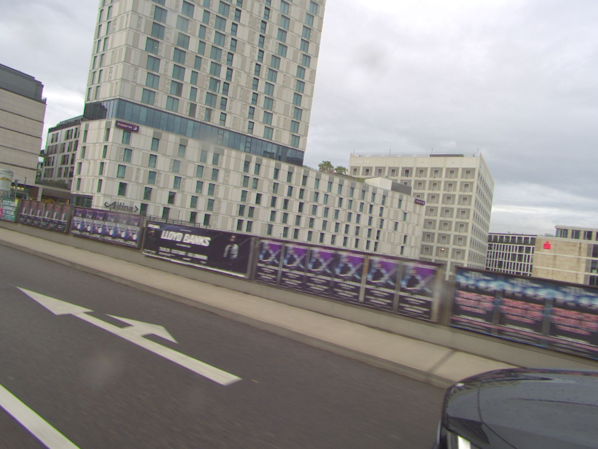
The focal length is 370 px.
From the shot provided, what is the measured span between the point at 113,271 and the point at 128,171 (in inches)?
2499

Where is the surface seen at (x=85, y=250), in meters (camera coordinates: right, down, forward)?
(-6.50, 0.77, 11.62)

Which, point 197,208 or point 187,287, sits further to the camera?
point 197,208

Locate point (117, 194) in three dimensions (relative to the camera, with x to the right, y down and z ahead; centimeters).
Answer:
(-3131, -502, 6555)

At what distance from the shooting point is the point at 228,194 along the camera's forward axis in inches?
2933

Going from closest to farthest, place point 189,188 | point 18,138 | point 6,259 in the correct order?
1. point 6,259
2. point 189,188
3. point 18,138

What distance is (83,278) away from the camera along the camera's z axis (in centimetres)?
826

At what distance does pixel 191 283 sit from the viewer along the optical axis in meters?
8.57

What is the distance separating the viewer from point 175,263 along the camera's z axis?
362 inches

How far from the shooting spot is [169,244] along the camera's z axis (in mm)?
9416

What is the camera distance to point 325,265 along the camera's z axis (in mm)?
6805

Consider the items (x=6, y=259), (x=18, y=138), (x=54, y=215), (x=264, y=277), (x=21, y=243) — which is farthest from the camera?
(x=18, y=138)

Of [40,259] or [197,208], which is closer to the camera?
[40,259]

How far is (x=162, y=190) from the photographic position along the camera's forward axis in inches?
2713

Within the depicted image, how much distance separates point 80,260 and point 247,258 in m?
5.01

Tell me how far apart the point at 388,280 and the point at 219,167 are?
232ft

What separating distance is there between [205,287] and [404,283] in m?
4.46

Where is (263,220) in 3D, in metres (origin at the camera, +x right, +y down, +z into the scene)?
(-7.35, -0.76, 78.10)

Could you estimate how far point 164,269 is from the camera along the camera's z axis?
31.2 feet

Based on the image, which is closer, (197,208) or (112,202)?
(112,202)

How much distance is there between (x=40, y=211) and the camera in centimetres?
1356

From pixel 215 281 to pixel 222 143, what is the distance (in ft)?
226

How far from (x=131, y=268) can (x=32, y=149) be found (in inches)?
3431
